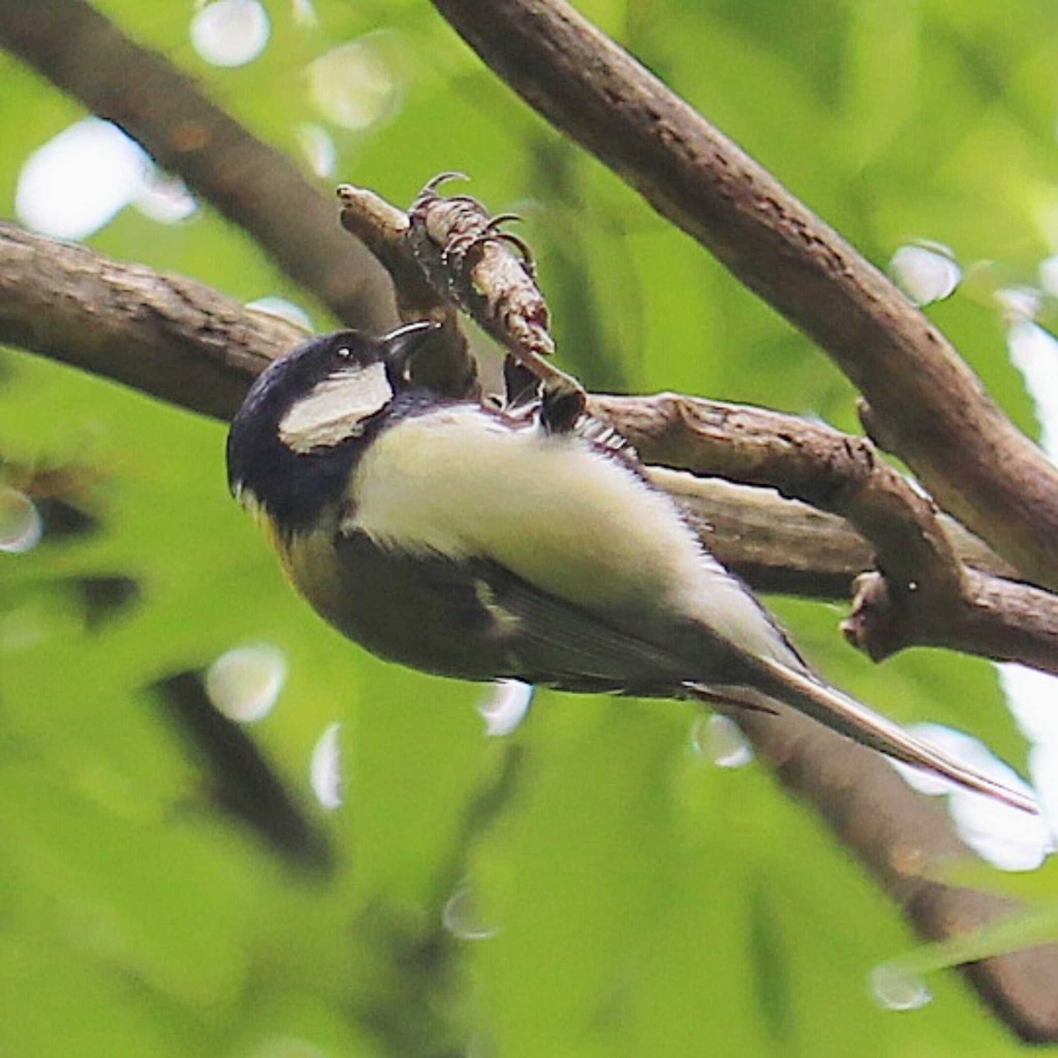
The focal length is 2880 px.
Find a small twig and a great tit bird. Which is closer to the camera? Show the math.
Small twig: at (485, 278), depth ≈ 38.5 cm
Great tit bird: at (507, 545), depth ≈ 42.9 cm
Depths: 38.5 < 42.9
Closer to the camera: small twig
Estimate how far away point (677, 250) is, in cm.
46.4
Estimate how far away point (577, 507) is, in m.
0.432
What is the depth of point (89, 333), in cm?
43.3
